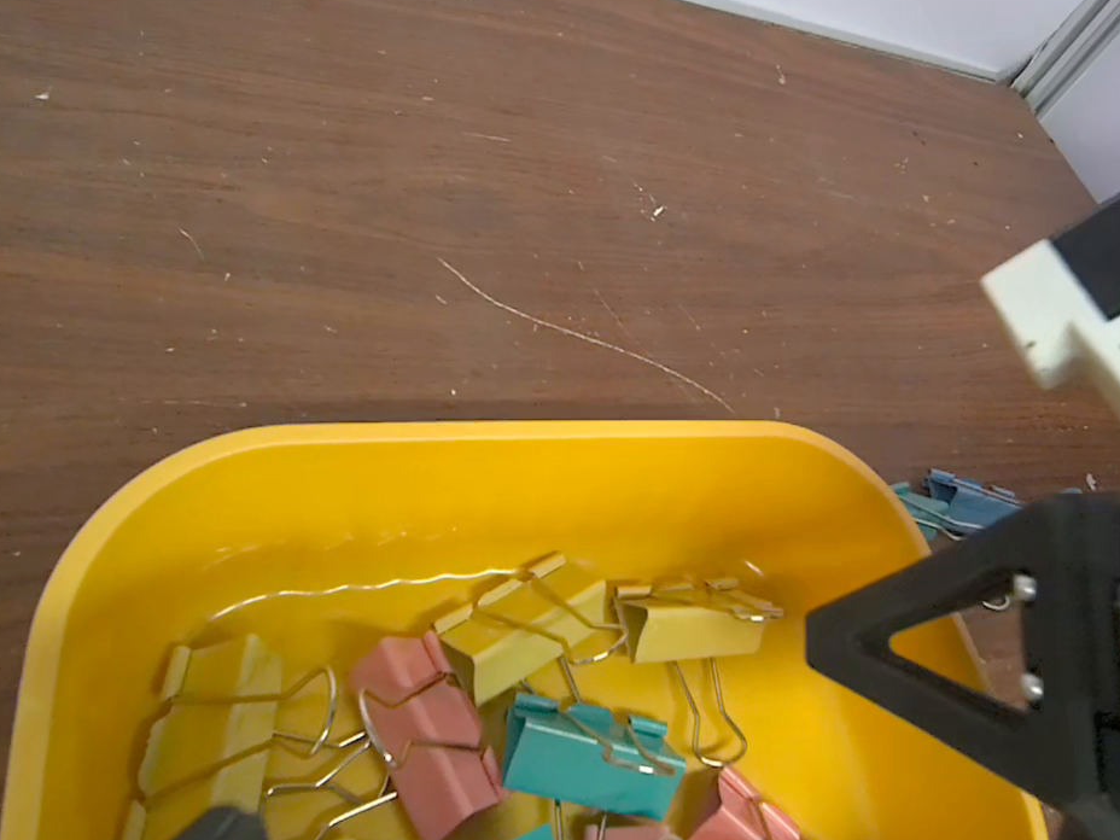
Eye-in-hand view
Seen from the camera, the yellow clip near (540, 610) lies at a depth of 26.2 cm.
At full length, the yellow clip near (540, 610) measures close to 5.5 cm.
